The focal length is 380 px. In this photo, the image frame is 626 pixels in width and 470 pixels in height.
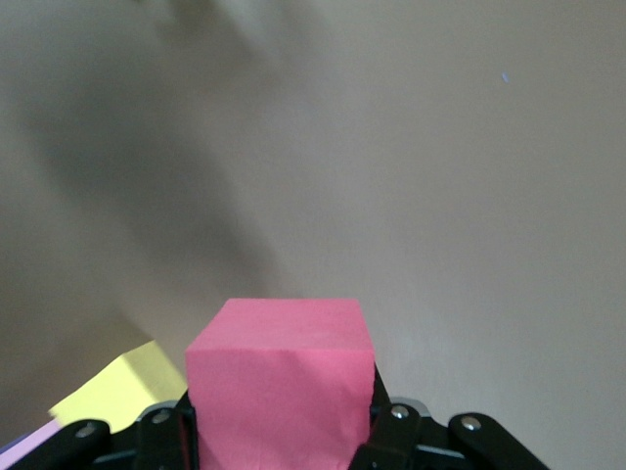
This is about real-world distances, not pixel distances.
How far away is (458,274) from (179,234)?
0.804 ft

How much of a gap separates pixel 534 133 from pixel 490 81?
6.2cm

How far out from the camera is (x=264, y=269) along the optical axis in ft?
1.069

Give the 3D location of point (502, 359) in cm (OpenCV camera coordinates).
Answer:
(16.3, 10.7, 32.7)

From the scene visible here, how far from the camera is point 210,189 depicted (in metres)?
0.330

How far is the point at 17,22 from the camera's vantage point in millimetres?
336

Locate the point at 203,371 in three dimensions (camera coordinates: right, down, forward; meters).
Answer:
(-0.035, 0.042, 0.117)

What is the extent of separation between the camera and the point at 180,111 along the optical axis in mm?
334

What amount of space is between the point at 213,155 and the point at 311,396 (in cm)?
26.1

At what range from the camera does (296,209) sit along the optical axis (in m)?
0.331

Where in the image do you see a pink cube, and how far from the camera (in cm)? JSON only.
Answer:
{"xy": [282, 387], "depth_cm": 11.8}

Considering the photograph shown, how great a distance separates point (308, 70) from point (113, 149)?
0.186m

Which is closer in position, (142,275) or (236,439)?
(236,439)

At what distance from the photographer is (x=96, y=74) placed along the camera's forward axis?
335 millimetres

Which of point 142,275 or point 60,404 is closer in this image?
point 60,404

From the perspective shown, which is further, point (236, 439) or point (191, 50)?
point (191, 50)

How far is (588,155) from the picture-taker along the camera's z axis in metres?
0.344

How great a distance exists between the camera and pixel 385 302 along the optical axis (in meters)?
0.327
